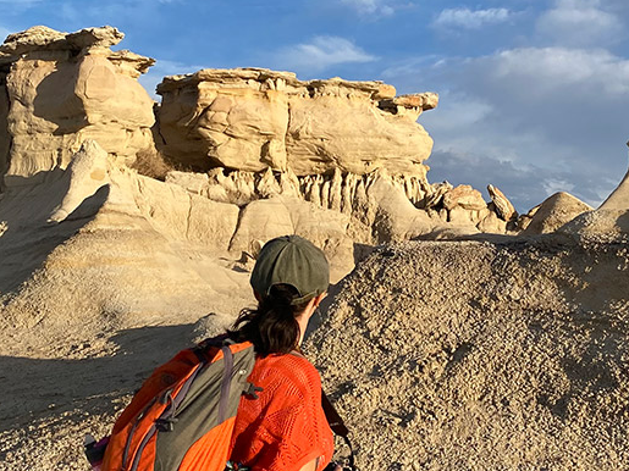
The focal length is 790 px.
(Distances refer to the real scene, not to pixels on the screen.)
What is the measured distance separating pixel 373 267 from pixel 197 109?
21.5 m

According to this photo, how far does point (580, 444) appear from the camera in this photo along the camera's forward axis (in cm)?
479

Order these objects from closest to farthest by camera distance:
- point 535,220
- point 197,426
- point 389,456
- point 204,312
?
point 197,426 → point 389,456 → point 204,312 → point 535,220

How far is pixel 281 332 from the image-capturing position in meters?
2.17

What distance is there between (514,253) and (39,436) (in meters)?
3.64

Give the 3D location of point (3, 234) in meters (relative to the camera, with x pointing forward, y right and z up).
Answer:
(19.92, -6.91, 0.10)

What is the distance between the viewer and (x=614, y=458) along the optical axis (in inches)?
183

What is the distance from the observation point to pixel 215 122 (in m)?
27.1

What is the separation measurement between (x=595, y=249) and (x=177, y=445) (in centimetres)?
455

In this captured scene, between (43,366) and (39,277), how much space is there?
4127 millimetres

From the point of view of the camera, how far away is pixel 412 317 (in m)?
6.15

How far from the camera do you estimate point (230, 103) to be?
27.0m

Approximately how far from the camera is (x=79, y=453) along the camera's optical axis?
221 inches

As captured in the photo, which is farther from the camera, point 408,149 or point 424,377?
point 408,149

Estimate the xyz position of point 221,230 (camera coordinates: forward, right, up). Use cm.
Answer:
(2375, -253, 21)

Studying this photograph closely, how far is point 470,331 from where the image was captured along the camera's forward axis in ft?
19.2

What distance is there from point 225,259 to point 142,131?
5632 mm

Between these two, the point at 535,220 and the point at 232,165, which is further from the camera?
the point at 232,165

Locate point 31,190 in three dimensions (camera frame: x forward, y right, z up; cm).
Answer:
(2215, -708, 123)

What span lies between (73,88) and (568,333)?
19976 millimetres

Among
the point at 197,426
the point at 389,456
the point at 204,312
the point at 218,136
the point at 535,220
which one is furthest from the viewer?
the point at 218,136

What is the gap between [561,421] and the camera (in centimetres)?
501

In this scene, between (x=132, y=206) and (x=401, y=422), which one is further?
(x=132, y=206)
